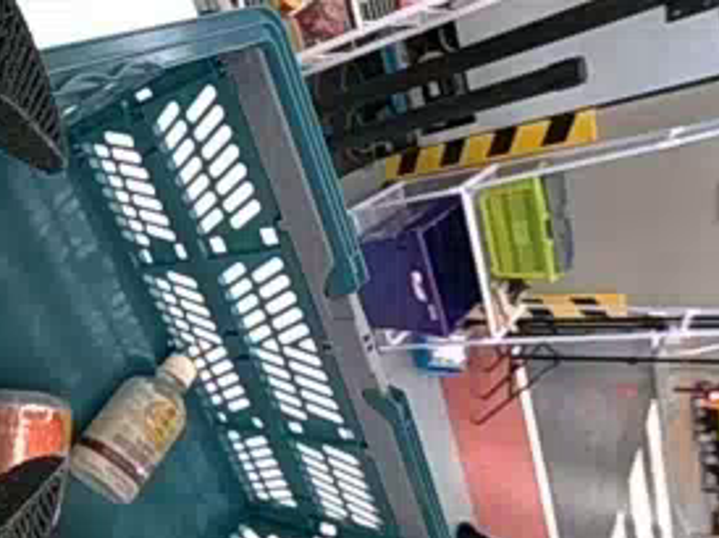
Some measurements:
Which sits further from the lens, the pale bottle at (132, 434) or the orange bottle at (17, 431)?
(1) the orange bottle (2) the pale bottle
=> 2
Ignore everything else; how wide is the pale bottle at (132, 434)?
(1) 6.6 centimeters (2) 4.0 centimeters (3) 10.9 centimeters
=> 1
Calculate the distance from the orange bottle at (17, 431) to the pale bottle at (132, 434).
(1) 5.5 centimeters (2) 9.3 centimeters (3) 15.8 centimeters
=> 2
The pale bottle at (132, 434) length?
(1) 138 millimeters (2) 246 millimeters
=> 1
